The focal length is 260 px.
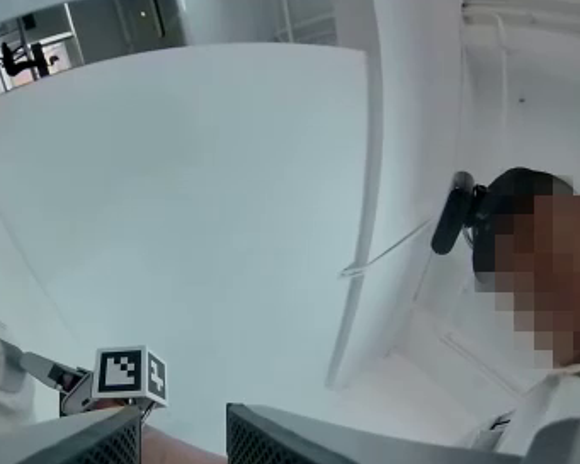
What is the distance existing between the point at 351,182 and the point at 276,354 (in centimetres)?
98.3

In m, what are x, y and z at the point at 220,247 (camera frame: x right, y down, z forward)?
(-0.238, 0.050, 0.878)

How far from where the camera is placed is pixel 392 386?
2323mm

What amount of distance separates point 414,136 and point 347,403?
84.38 inches

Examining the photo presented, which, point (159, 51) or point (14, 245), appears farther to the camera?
point (159, 51)

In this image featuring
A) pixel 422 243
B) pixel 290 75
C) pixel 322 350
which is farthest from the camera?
pixel 422 243

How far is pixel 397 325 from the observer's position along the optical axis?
2.465 m

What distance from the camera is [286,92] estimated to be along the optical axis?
0.879 m

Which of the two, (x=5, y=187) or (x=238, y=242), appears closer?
(x=5, y=187)

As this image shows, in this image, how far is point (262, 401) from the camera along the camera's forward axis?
1524mm

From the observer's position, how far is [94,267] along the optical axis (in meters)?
0.580

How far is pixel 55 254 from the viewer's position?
489 millimetres

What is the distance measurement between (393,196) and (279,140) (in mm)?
858

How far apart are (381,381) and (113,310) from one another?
2578 millimetres

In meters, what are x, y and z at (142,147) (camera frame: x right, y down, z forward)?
(-0.371, -0.243, 0.600)

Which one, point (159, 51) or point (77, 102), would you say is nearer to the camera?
point (77, 102)

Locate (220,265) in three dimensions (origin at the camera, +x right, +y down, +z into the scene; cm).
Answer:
(-24.6, 12.1, 90.3)

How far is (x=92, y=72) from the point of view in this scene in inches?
18.17

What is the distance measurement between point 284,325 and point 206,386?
0.518 meters

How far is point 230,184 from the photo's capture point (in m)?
0.830

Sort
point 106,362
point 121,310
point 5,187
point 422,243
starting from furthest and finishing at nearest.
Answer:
point 422,243 > point 121,310 > point 5,187 > point 106,362

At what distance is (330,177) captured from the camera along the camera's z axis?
45.91 inches

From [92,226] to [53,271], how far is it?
175mm
